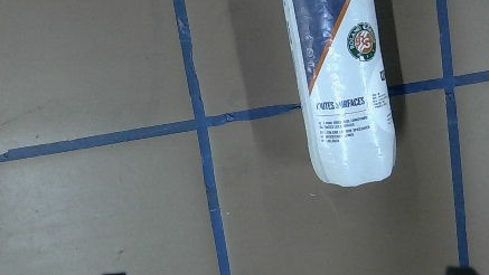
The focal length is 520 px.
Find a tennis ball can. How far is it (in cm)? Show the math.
Location: (337, 68)
Edges: (293, 60), (379, 47)
Apparent size = √((379 - 293)² + (60 - 47)²) = 87 px
Actual size ≈ 7.0 cm
Depth = focal length · actual size / apparent size = 520 · 7.0 / 87 = 41.8 cm
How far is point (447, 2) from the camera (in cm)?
48.2
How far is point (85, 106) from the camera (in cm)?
46.6
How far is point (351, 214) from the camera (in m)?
0.503
